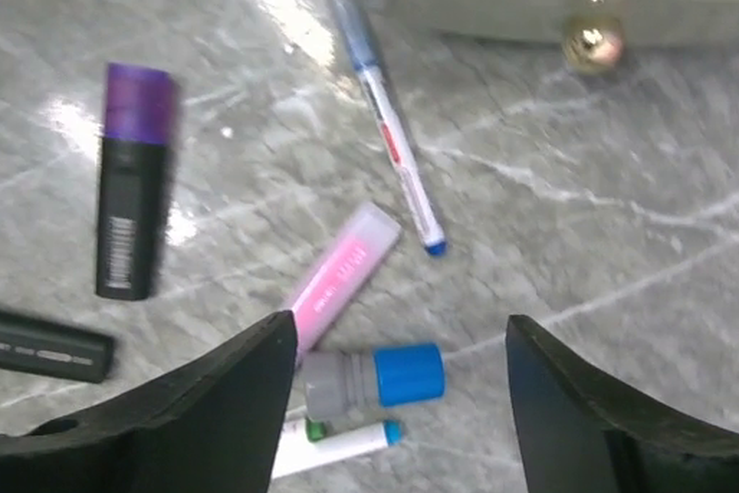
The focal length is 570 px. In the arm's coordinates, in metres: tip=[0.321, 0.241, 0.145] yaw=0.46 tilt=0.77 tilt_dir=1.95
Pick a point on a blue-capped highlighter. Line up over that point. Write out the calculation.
Blue-capped highlighter: at (374, 380)
Where the gripper would land: (388, 265)
Gap right in the picture: about -0.007 m
Gap up in the picture: about -0.050 m
Picture right, in the arm's axes = (cos(yaw), sin(yaw)) = (cos(0.46), sin(0.46)) = (0.896, 0.444)
Picture up, in the arm's axes = (-sin(yaw), cos(yaw)) = (-0.444, 0.896)
Move = gap right * picture right + gap up * picture up = -0.007 * (0.896, 0.444) + (-0.050) * (-0.444, 0.896) = (0.016, -0.048) m
Goal = tip + move = (0.321, 0.241) + (0.016, -0.048) = (0.337, 0.193) m
Distance to move = sqrt(0.016^2 + (-0.048)^2) = 0.051 m
Lined up before the move (within 0.02 m)? 0.051 >= 0.02, so no
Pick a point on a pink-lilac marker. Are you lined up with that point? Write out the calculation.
Pink-lilac marker: at (341, 273)
Where the gripper would land: (388, 265)
Gap right in the picture: about -0.022 m
Gap up in the picture: about -0.002 m
Picture right, in the arm's axes = (cos(yaw), sin(yaw)) = (cos(0.46), sin(0.46)) = (0.896, 0.444)
Picture up, in the arm's axes = (-sin(yaw), cos(yaw)) = (-0.444, 0.896)
Move = gap right * picture right + gap up * picture up = -0.022 * (0.896, 0.444) + (-0.002) * (-0.444, 0.896) = (-0.019, -0.012) m
Goal = tip + move = (0.321, 0.241) + (-0.019, -0.012) = (0.302, 0.229) m
Distance to move = sqrt((-0.019)^2 + (-0.012)^2) = 0.022 m
Lined up (within 0.02 m)? 0.022 >= 0.02, so no
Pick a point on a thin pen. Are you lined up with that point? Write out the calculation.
Thin pen: at (393, 137)
Where the gripper would land: (388, 265)
Gap right in the picture: about 0.002 m
Gap up in the picture: about 0.061 m
Picture right, in the arm's axes = (cos(yaw), sin(yaw)) = (cos(0.46), sin(0.46)) = (0.896, 0.444)
Picture up, in the arm's axes = (-sin(yaw), cos(yaw)) = (-0.444, 0.896)
Move = gap right * picture right + gap up * picture up = 0.002 * (0.896, 0.444) + 0.061 * (-0.444, 0.896) = (-0.025, 0.056) m
Goal = tip + move = (0.321, 0.241) + (-0.025, 0.056) = (0.296, 0.297) m
Distance to move = sqrt((-0.025)^2 + 0.056^2) = 0.061 m
Lined up (within 0.02 m)? 0.061 >= 0.02, so no
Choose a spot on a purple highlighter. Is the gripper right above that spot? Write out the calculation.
Purple highlighter: at (134, 201)
Where the gripper would land: (388, 265)
Gap right in the picture: about -0.114 m
Gap up in the picture: about 0.032 m
Picture right, in the arm's axes = (cos(yaw), sin(yaw)) = (cos(0.46), sin(0.46)) = (0.896, 0.444)
Picture up, in the arm's axes = (-sin(yaw), cos(yaw)) = (-0.444, 0.896)
Move = gap right * picture right + gap up * picture up = -0.114 * (0.896, 0.444) + 0.032 * (-0.444, 0.896) = (-0.116, -0.022) m
Goal = tip + move = (0.321, 0.241) + (-0.116, -0.022) = (0.205, 0.219) m
Distance to move = sqrt((-0.116)^2 + (-0.022)^2) = 0.118 m
Lined up (within 0.02 m)? 0.118 >= 0.02, so no
